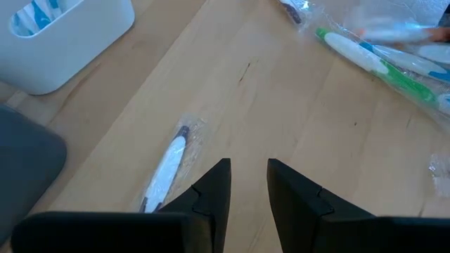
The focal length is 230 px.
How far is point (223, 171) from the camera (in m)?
0.09
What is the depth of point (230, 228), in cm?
15.9
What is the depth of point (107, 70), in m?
0.20
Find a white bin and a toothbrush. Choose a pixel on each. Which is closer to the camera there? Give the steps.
White bin: pixel (44, 57), depth ≈ 17.0 cm
Toothbrush: pixel (347, 48), depth ≈ 20.1 cm
Compare the depths: 17.0 < 20.1
Closer: white bin
